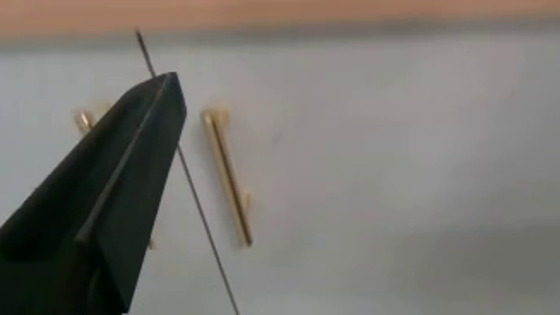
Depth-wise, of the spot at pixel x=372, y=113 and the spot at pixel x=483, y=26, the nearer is the spot at pixel x=483, y=26.
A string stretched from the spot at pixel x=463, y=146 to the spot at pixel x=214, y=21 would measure twenty centimetres.
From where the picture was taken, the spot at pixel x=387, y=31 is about thirty-one centimetres away.
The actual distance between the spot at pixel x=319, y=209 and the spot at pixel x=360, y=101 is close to thirteen centimetres.
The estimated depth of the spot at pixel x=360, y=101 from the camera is thirty-six centimetres.
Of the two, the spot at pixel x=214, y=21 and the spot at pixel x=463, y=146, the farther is the spot at pixel x=463, y=146.
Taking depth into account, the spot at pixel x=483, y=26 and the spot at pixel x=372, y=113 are ten centimetres apart.
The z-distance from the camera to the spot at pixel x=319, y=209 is forty-six centimetres.
